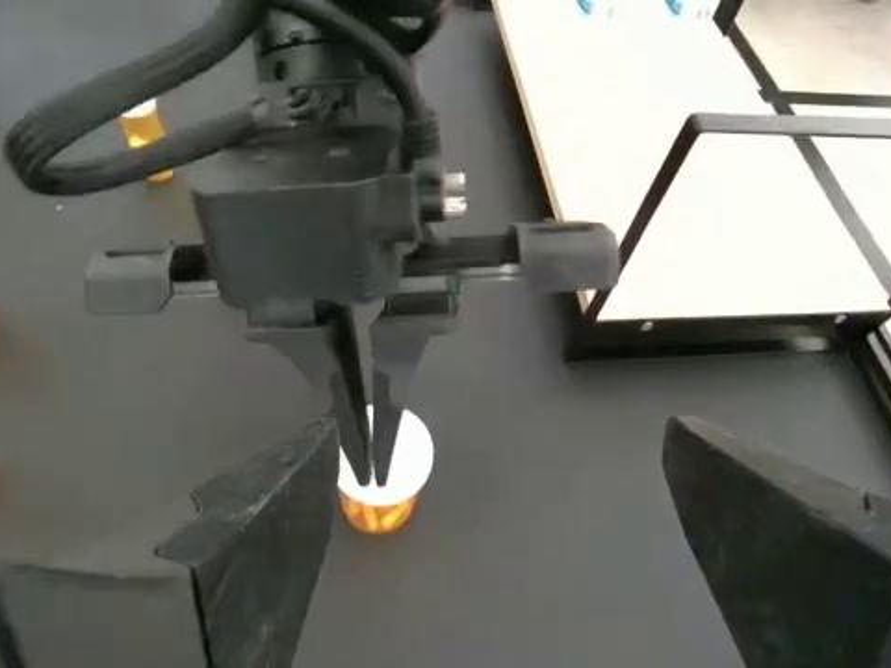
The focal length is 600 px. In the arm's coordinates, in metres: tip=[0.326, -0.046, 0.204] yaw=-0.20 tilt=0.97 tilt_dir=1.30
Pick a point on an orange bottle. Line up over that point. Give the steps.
Orange bottle: pixel (387, 501)
Going straight down, the gripper lands at: (419, 628)
Offset right in the image ≈ -0.019 m
Offset up in the image ≈ 0.043 m
Image right, in the arm's axes = (cos(yaw), sin(yaw)) = (cos(-0.20), sin(-0.20)) = (0.980, -0.199)
Image up, in the arm's axes = (-sin(yaw), cos(yaw)) = (0.199, 0.980)
Move = offset right × image right + offset up × image up = -0.019 × (0.980, -0.199) + 0.043 × (0.199, 0.980) = (-0.010, 0.046) m
New position = tip + move = (0.326, -0.046) + (-0.010, 0.046) = (0.316, 0.000) m
Distance to move = √((-0.010)² + 0.046²) = 0.047 m
Already lined up (within 0.02 m)? 0.047 ≥ 0.02, so no
